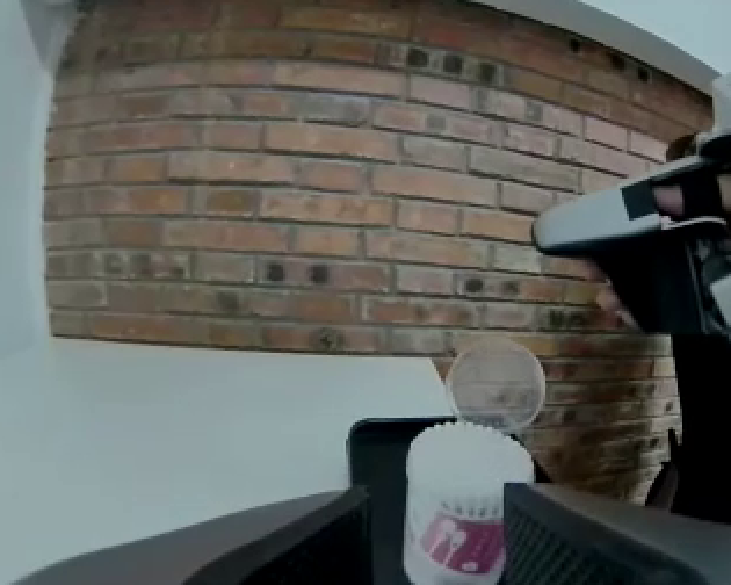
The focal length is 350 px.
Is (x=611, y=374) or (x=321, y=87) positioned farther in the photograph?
(x=611, y=374)

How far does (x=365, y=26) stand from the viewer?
0.562 m

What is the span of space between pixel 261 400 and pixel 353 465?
0.859 feet

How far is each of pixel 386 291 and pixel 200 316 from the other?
0.346 m

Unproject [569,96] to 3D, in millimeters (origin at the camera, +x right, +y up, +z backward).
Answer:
(389, 406, -580)

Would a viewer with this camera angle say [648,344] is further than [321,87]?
Yes

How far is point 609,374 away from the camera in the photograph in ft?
2.220

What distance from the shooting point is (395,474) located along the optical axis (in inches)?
9.02

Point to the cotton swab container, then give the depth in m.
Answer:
[465,516], 0.119 m

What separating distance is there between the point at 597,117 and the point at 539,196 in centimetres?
22.6

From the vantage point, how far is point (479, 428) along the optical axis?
6.06 inches

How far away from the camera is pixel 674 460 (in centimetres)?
45.9

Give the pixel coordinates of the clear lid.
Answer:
[500, 386]

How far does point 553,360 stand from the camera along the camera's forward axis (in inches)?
26.27

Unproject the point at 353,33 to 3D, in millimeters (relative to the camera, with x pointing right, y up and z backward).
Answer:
(-37, 463, -565)

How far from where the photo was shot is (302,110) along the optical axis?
588mm

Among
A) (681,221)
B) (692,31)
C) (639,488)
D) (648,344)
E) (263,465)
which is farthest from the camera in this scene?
(639,488)

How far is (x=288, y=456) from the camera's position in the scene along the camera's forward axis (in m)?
0.352

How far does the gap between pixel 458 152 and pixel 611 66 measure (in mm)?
416
